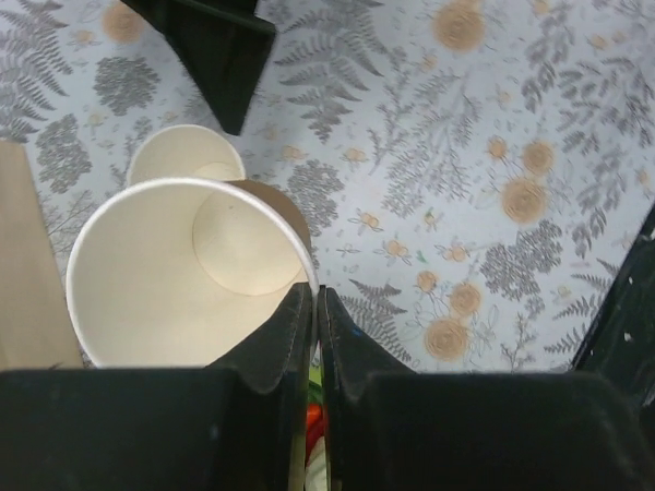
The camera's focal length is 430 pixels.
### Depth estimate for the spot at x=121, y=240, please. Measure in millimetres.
Around 150 millimetres.

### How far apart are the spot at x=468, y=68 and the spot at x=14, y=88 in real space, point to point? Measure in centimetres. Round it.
Around 43 centimetres.

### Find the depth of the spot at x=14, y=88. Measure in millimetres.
Around 400 millimetres.

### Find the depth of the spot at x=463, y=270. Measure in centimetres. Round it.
Around 40 centimetres.

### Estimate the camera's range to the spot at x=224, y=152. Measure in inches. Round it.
Around 13 inches.

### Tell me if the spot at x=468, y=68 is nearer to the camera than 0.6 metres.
Yes.

